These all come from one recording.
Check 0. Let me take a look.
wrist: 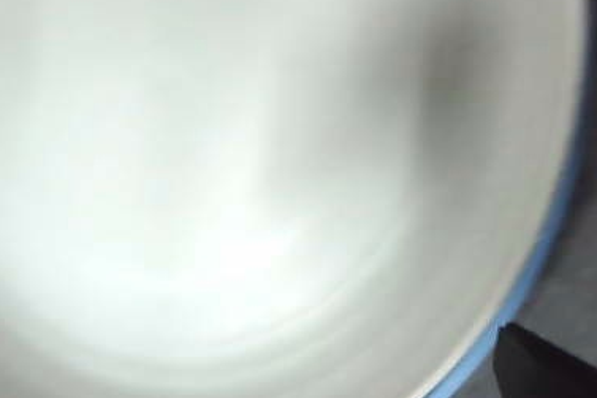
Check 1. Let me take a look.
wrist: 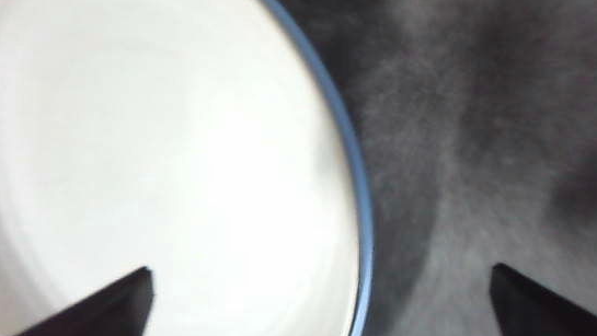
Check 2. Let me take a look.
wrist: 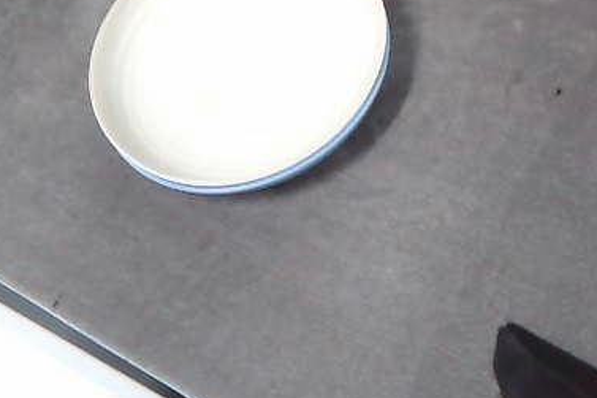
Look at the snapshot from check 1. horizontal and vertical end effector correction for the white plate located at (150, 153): Left by 7 centimeters and up by 1 centimeter.
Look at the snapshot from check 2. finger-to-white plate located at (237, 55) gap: 39 centimeters.
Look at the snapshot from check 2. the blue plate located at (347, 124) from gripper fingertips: 31 centimeters.
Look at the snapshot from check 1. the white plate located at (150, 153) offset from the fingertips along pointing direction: 8 centimeters.
